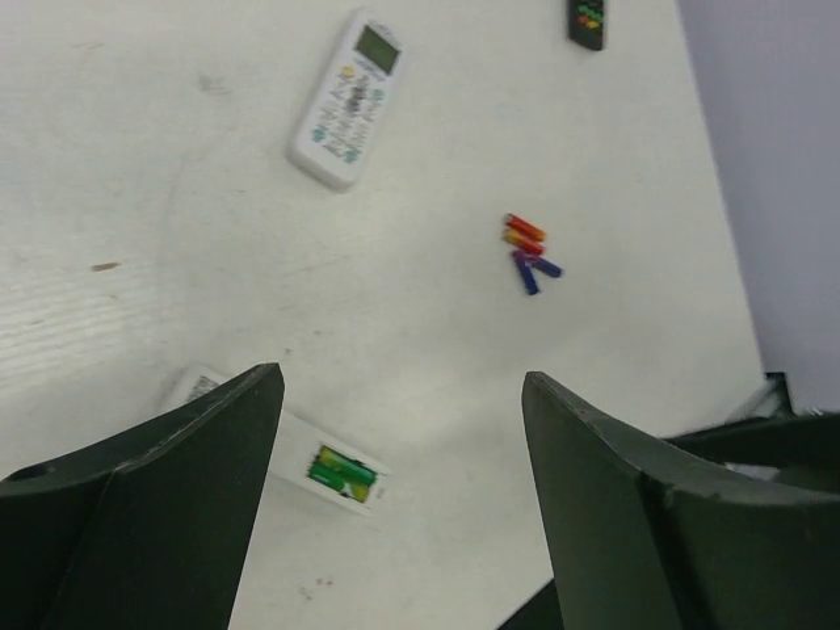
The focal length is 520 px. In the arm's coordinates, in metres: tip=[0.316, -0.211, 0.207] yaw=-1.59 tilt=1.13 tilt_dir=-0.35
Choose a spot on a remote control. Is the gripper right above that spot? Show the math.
Remote control: at (297, 453)
Where the gripper would land: (229, 384)
Gap right in the picture ≈ 0.039 m
Gap up in the picture ≈ -0.040 m
Picture right, in the arm's axes = (cos(yaw), sin(yaw)) = (cos(-1.59), sin(-1.59)) = (-0.019, -1.000)
Picture up, in the arm's axes = (-sin(yaw), cos(yaw)) = (1.000, -0.019)
Move = gap right × picture right + gap up × picture up = 0.039 × (-0.019, -1.000) + (-0.040) × (1.000, -0.019) = (-0.041, -0.038) m
Goal = tip + move = (0.316, -0.211) + (-0.041, -0.038) = (0.275, -0.249) m
Distance to move = √((-0.041)² + (-0.038)²) = 0.056 m
Lined up (within 0.02 m)? 0.056 ≥ 0.02, so no
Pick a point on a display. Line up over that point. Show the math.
Display: at (378, 50)
Where the gripper would land: (229, 384)
Gap right in the picture ≈ 0.080 m
Gap up in the picture ≈ 0.236 m
Picture right, in the arm's axes = (cos(yaw), sin(yaw)) = (cos(-1.59), sin(-1.59)) = (-0.019, -1.000)
Picture up, in the arm's axes = (-sin(yaw), cos(yaw)) = (1.000, -0.019)
Move = gap right × picture right + gap up × picture up = 0.080 × (-0.019, -1.000) + 0.236 × (1.000, -0.019) = (0.234, -0.084) m
Goal = tip + move = (0.316, -0.211) + (0.234, -0.084) = (0.550, -0.295) m
Distance to move = √(0.234² + (-0.084)²) = 0.249 m
Already lined up (within 0.02 m)? 0.249 ≥ 0.02, so no
